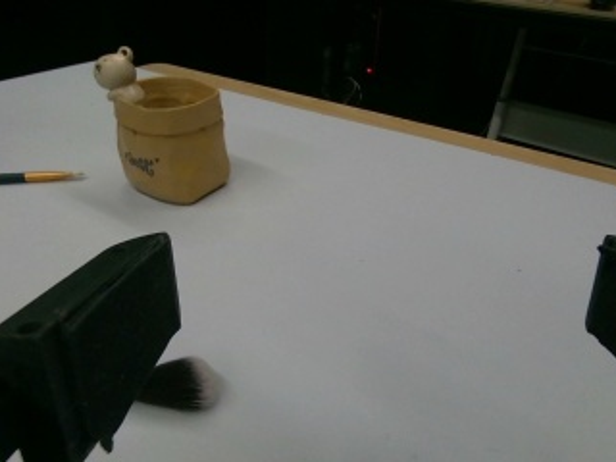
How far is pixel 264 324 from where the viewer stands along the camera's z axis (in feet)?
0.76

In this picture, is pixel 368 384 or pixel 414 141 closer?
pixel 368 384

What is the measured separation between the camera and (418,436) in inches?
6.95

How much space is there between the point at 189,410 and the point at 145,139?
0.19m

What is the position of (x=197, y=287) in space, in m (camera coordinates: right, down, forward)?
(-0.065, 0.034, 0.257)

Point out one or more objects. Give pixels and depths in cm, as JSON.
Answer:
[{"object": "pot", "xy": [170, 143], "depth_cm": 30.1}]

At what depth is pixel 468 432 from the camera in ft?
0.58

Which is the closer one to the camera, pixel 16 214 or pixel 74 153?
pixel 16 214

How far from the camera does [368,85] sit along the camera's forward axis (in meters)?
2.04

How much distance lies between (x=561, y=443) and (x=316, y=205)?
222 mm

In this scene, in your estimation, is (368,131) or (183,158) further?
(368,131)

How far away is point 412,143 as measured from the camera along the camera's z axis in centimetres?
43.3

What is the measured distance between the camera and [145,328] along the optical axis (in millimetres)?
81

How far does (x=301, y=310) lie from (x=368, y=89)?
1977 millimetres

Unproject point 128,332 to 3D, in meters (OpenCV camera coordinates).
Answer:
(-0.031, 0.018, 0.076)

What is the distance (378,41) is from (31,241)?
76.37 inches

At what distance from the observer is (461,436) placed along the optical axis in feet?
0.58

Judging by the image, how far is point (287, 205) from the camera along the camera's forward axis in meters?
0.33
